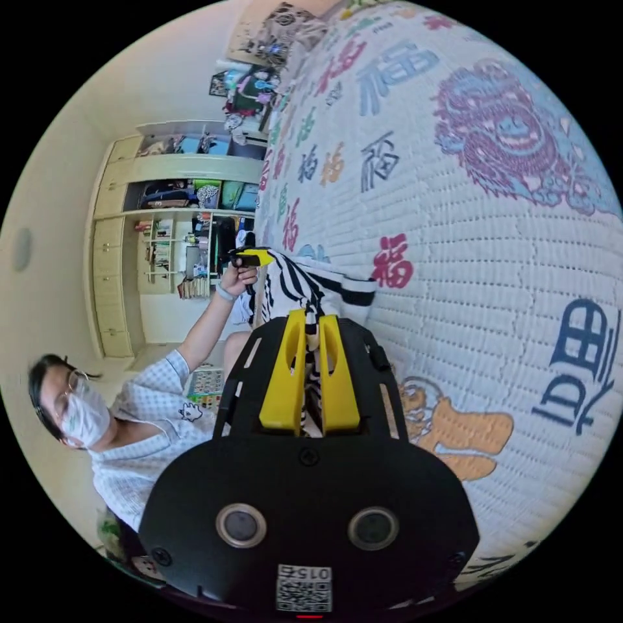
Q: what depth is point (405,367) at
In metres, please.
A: About 0.116 metres.
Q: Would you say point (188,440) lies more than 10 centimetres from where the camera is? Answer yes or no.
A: yes
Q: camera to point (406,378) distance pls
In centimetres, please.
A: It's roughly 11.5 centimetres from the lens.
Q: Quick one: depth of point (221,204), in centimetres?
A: 179.4 centimetres.
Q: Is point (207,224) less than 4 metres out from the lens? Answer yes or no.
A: yes
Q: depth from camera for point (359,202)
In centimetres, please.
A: I'd say 14.9 centimetres.
